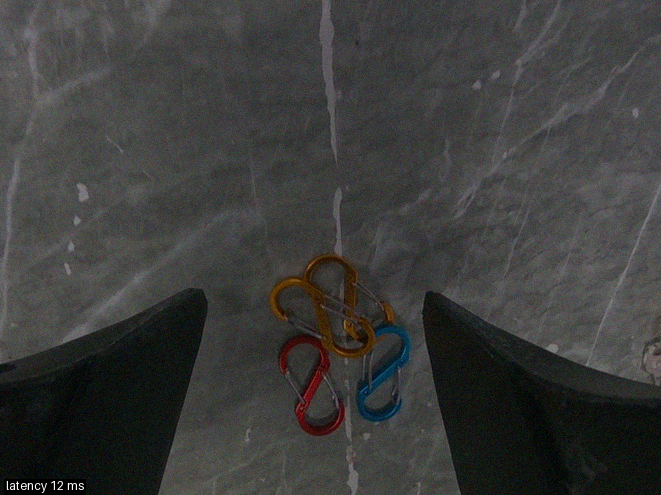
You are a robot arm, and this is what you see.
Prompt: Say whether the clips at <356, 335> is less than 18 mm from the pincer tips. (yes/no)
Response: no

